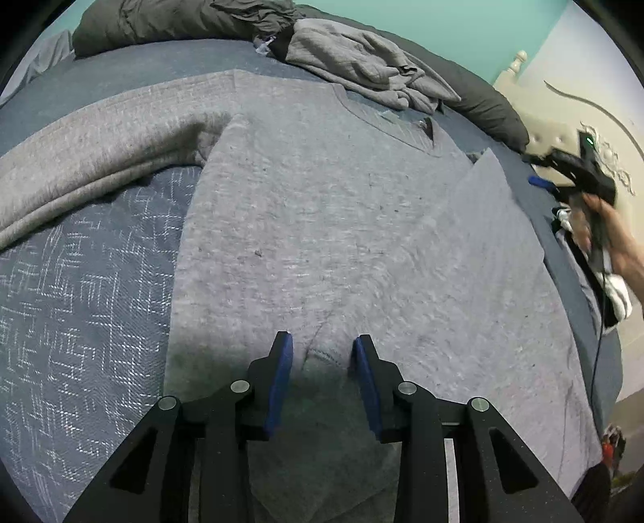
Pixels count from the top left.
Looking at pixel <325, 424> and the grey sweater located at <322, 225>, the camera sits closer to pixel <325, 424>.
Measured from the camera, pixel <290, 103> is 20.6 centimeters away.
Of the two, pixel <172, 209> and pixel <149, 330>, the one nearest the camera is pixel <149, 330>.
